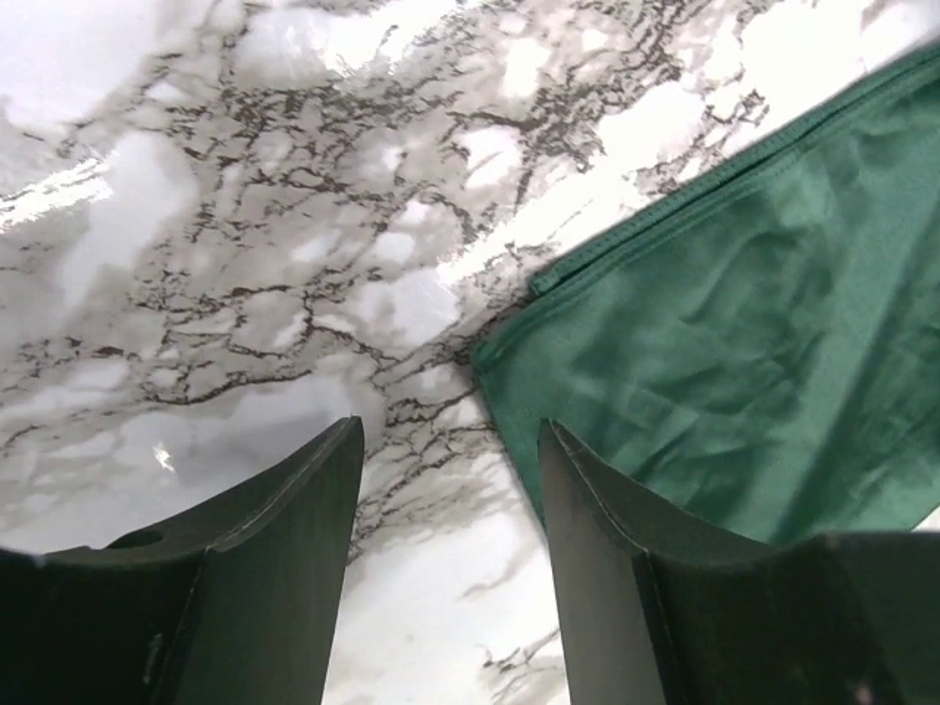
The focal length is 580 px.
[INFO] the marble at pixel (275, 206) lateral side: left
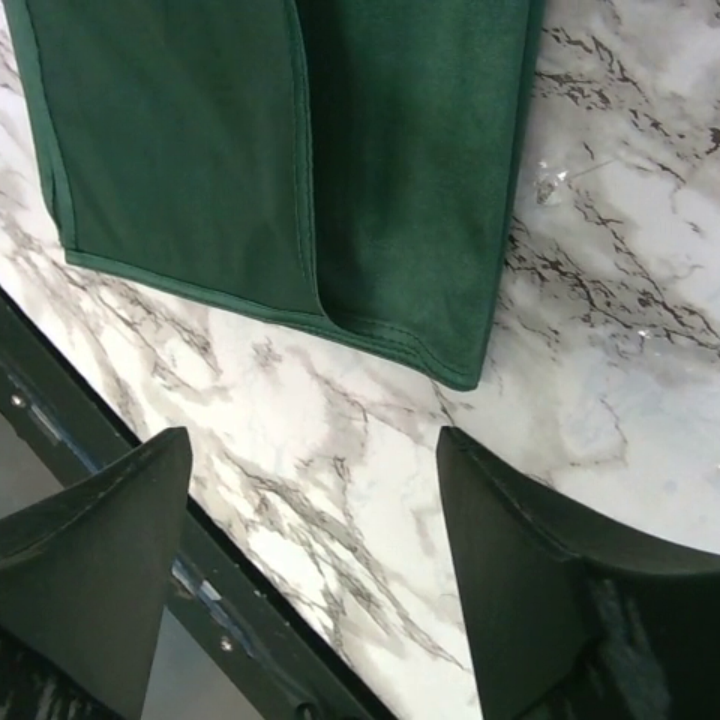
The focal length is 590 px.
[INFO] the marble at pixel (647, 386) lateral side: right
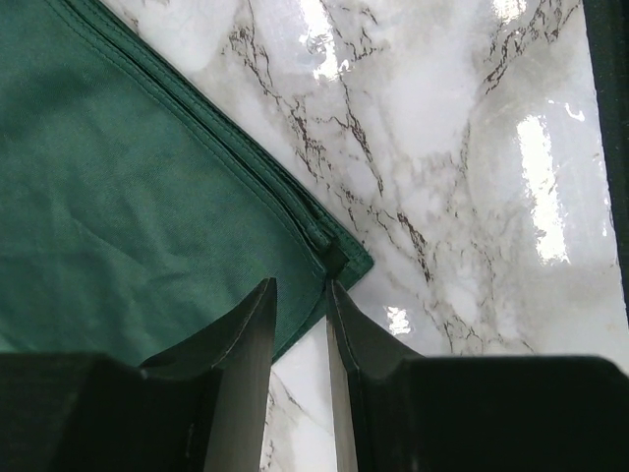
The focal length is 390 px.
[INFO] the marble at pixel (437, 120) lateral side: right
